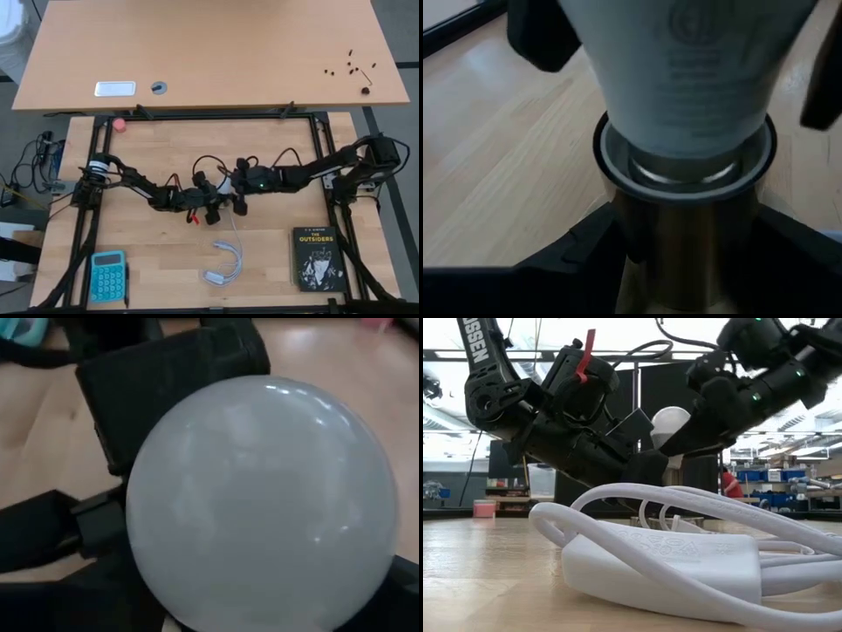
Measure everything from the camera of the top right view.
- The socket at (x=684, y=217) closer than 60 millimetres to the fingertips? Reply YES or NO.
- YES.
